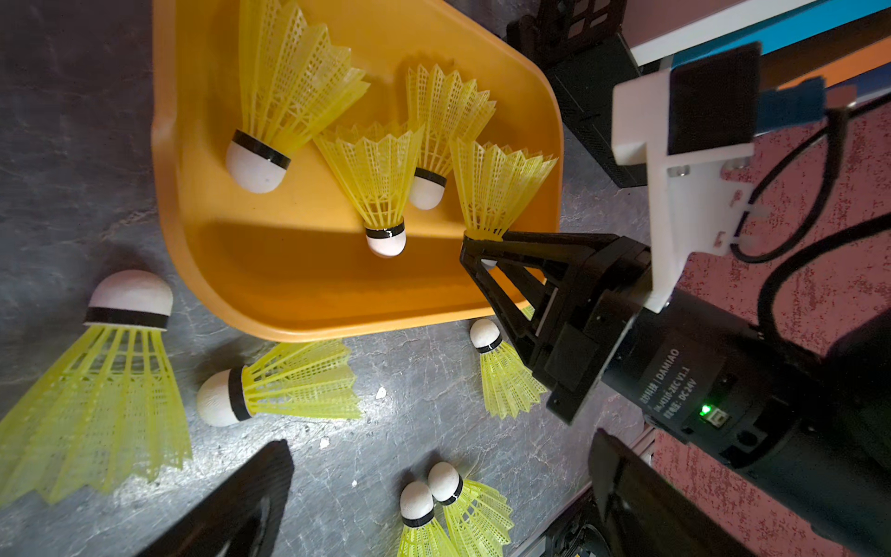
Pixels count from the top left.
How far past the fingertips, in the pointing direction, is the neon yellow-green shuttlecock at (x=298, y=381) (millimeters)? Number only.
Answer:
59
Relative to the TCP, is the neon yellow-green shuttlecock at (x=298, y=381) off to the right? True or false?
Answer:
False.
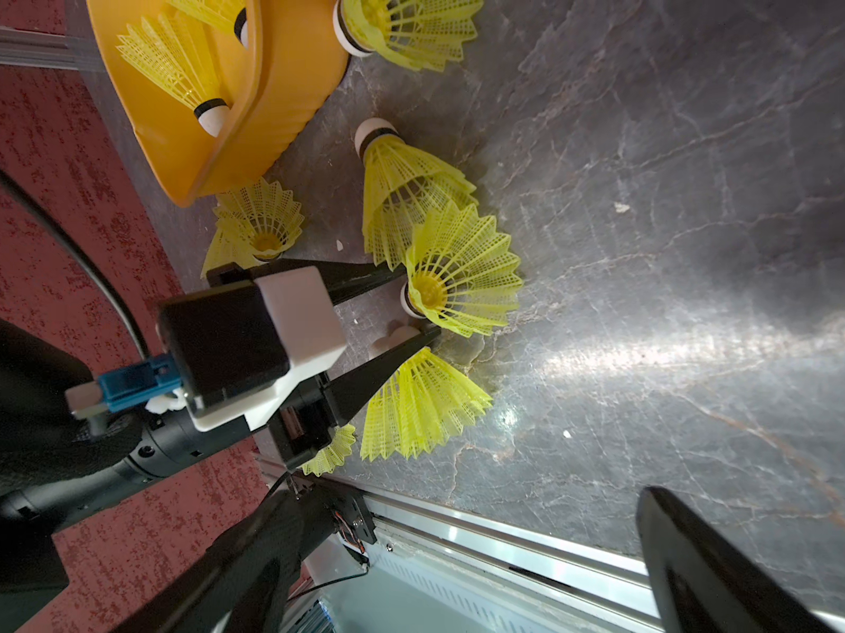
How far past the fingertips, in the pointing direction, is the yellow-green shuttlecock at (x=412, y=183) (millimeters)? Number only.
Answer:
128
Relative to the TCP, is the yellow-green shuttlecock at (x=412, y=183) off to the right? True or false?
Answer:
False.
